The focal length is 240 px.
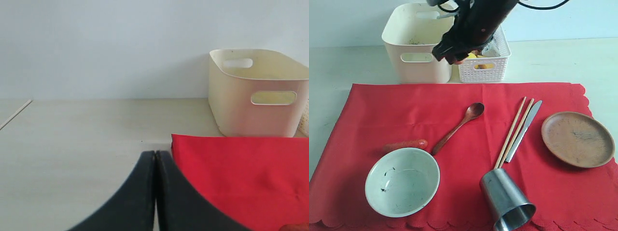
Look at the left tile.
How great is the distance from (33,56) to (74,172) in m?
0.391

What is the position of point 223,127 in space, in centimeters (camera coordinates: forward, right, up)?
(52.1, 15.3, -5.0)

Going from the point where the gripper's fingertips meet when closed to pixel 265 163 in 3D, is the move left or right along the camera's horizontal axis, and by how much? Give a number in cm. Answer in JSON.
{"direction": "right", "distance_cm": 19.6}

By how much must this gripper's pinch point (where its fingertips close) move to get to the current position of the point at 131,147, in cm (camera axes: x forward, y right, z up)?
(36.4, -4.6, -5.4)

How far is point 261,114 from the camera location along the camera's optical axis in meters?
0.472

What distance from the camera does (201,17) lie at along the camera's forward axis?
60.7cm

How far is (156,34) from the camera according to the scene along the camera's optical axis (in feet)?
2.049

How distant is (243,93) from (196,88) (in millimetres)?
241

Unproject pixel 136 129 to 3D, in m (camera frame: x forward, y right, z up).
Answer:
(0.545, -0.038, -0.058)

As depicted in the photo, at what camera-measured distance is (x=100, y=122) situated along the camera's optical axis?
0.582 metres

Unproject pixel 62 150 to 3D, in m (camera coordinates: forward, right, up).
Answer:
(0.479, -0.182, -0.091)

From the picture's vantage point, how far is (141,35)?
2.054 feet

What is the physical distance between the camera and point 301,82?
429mm

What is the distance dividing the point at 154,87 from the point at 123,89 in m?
0.091

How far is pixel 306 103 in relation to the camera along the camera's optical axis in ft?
1.629

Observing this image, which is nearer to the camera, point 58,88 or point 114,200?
point 114,200

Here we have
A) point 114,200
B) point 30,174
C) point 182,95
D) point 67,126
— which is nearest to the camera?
point 114,200

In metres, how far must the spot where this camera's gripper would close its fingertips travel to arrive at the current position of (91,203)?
0.288

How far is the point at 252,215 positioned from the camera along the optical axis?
0.331 m

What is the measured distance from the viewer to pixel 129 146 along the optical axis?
1.594 feet

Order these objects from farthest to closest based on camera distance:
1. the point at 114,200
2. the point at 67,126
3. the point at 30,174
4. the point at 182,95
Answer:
the point at 182,95 > the point at 67,126 > the point at 30,174 > the point at 114,200

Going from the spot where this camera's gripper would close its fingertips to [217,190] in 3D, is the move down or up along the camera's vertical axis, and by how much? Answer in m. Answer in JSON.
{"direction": "down", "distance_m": 0.101}

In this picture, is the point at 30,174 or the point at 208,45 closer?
the point at 30,174

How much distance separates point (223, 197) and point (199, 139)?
0.142m

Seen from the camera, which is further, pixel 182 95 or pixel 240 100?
pixel 182 95

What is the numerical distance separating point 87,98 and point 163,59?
9.78 inches

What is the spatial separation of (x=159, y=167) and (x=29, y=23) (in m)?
0.656
